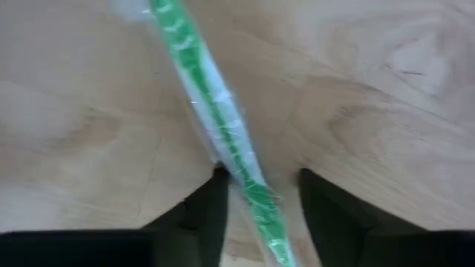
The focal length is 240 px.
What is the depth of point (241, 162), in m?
0.103
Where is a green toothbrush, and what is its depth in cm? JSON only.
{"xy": [215, 127], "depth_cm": 9.7}
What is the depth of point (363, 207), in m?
0.069
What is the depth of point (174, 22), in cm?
8.1
